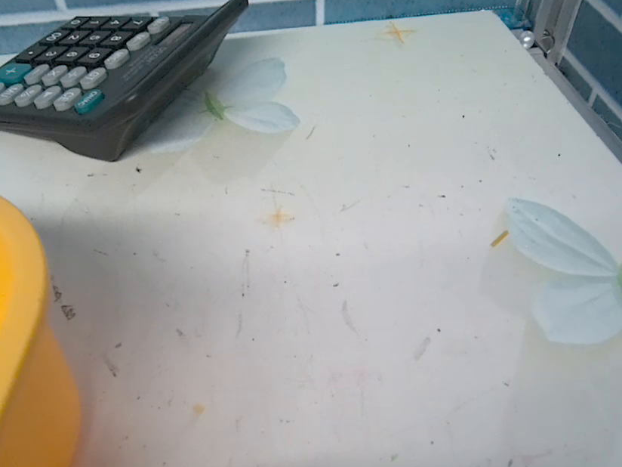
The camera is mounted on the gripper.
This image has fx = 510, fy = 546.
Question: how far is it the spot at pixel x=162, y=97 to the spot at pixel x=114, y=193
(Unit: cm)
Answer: 5.8

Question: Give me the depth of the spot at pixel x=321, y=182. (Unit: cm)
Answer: 27.4

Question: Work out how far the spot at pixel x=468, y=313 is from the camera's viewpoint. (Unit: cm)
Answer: 21.1

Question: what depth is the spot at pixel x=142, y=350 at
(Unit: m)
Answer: 0.196

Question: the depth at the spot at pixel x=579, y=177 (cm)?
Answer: 28.3

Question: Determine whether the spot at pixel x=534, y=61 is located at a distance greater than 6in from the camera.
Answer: yes

